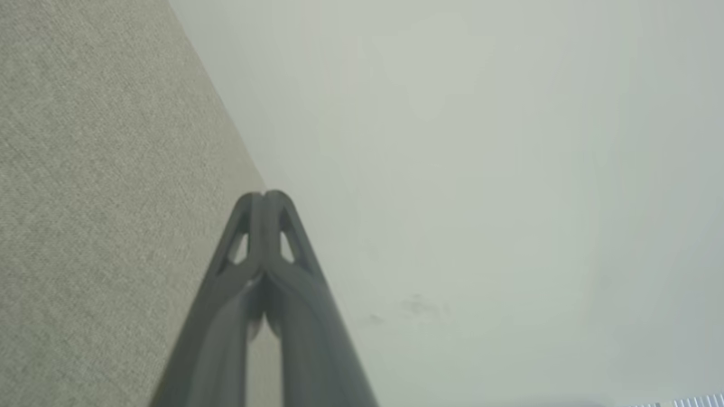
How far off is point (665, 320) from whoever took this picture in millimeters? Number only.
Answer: 1035
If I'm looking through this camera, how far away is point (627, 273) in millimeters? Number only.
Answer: 937
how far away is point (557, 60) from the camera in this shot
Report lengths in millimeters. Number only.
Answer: 651
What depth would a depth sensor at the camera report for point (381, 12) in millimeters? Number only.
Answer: 588
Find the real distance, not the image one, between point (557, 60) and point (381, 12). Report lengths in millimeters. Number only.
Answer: 255
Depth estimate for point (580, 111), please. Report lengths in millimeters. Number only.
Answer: 705
